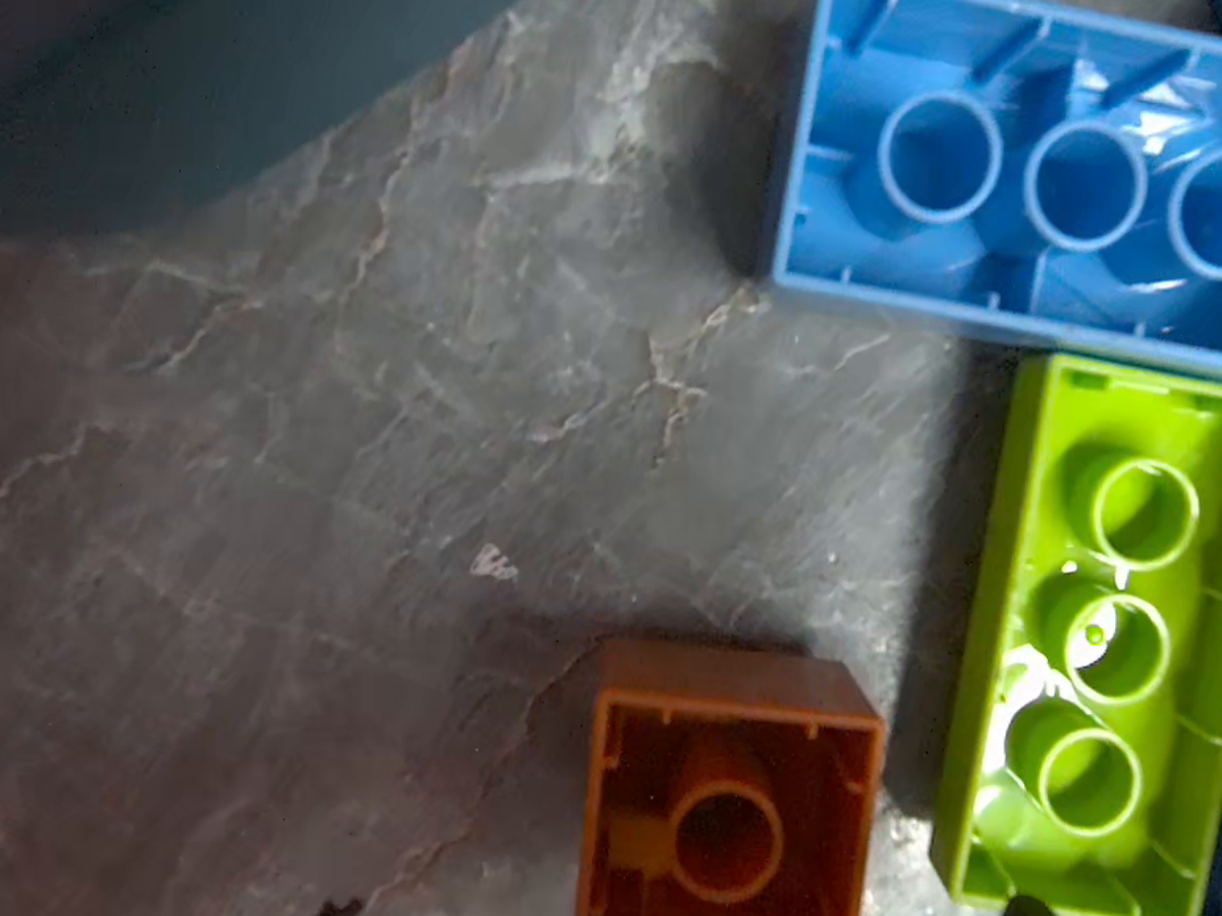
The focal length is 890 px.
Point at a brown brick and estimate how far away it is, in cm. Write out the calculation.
Location: (727, 824)
Endpoints: (584, 813), (870, 828)
Size in the image = √((870 − 584)² + (828 − 813)²) = 286 px
Actual size ≈ 3.2 cm
Distance from the camera = focal length × actual size ÷ size in the image = 890 × 3.2 ÷ 286 = 10.0 cm
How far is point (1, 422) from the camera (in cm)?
11.5
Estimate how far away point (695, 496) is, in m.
0.118
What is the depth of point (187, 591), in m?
0.118
